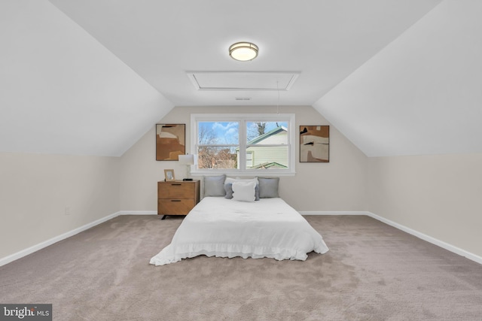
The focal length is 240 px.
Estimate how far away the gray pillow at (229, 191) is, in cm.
422.7
